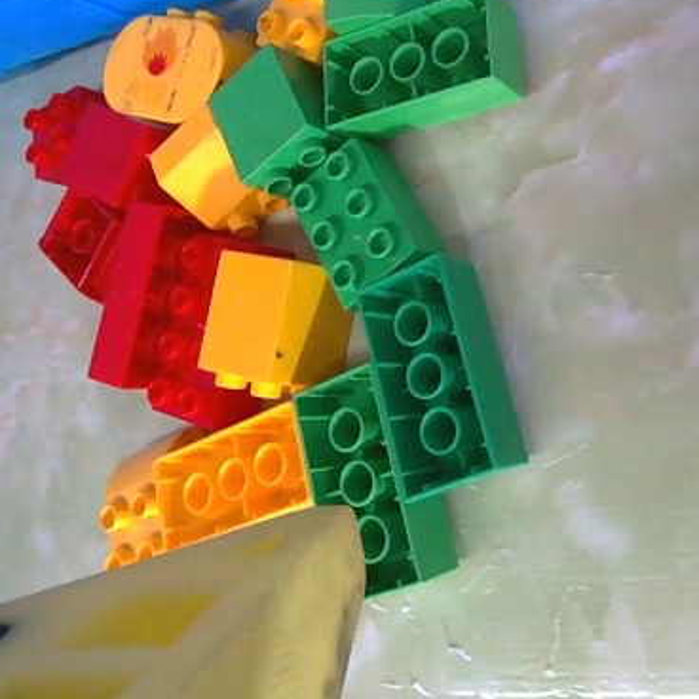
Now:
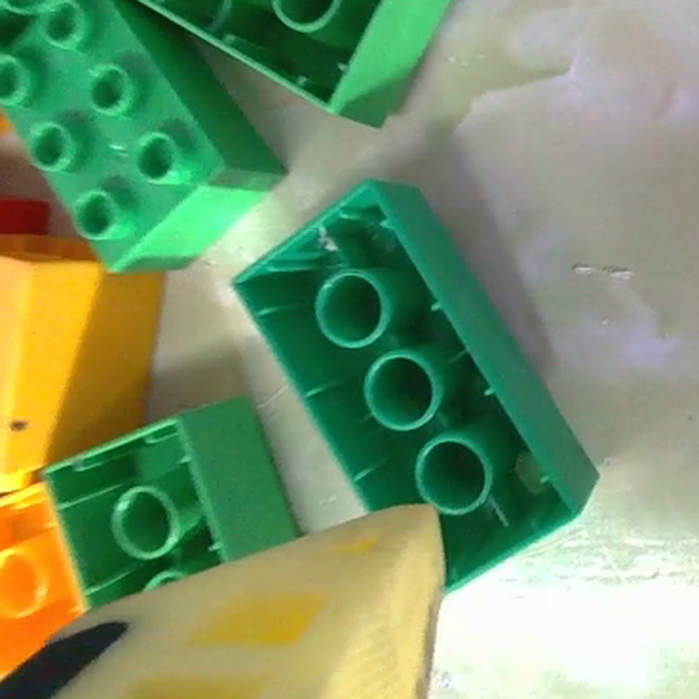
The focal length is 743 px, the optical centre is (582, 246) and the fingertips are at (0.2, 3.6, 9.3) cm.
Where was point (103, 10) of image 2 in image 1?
[357, 156]
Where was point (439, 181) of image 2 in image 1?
[502, 227]
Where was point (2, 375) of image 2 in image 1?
[274, 320]
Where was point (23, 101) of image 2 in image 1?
[310, 209]
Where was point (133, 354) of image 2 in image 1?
[338, 345]
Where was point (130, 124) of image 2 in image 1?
[366, 223]
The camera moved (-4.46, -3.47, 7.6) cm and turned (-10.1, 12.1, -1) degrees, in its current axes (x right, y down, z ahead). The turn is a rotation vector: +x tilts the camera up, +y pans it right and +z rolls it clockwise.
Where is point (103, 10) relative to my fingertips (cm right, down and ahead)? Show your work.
Match in image 1: (357, 156)
Lens distortion: too large to triangulate
Depth: about 13.2 cm
Right of the camera = (x - centre x) * depth / focal length = (103 - 582) * 13.2 / 743 = -8.5 cm
Down from the camera = (y - centre y) * depth / focal length = (10 - 246) * 13.2 / 743 = -4.2 cm
Offset = (right, down, depth) - fingertips = (-8.5, -4.2, 13.2) - (0.2, 3.6, 9.3) = (-8.7, -7.8, 3.9) cm
Between the fingers? no
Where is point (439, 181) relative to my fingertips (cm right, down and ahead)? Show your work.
Match in image 1: (502, 227)
Lens distortion: small
Without the rotation = (502, 227) rotated by (10.1, -12.1, 1) degrees = (335, 86)
Parallax in x = 335 - 439 = -104 px
Pixels from centre = 335 - 582 = -247 px
Depth = (focal length * move right - pixels from centre * move ahead) / parallax = (743 * (-4.46) - (-247) * 7.6) / (-104) = (-3313.78 - (-1877.2)) / (-104) = -1436.58 / (-104) = 13.8 cm
Right of the camera = (x - centre x) * depth / focal length = (439 - 582) * 13.8 / 743 = -2.7 cm
Down from the camera = (y - centre y) * depth / focal length = (181 - 246) * 13.8 / 743 = -1.2 cm
Offset = (right, down, depth) - fingertips = (-2.7, -1.2, 13.8) - (0.2, 3.6, 9.3) = (-2.9, -4.8, 4.5) cm
Between the fingers? no
